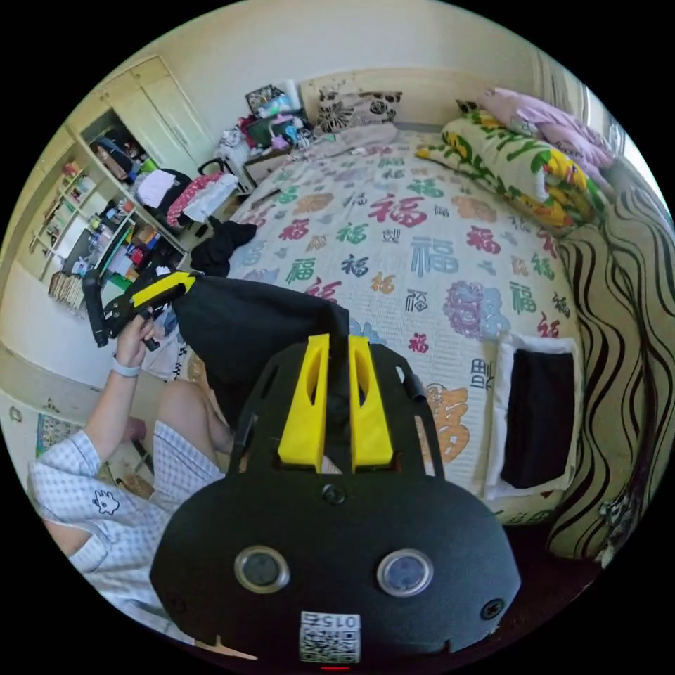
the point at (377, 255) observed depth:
53.0 centimeters
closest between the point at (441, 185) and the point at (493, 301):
the point at (493, 301)
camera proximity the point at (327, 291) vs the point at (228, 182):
the point at (327, 291)
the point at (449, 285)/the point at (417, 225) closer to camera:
the point at (449, 285)
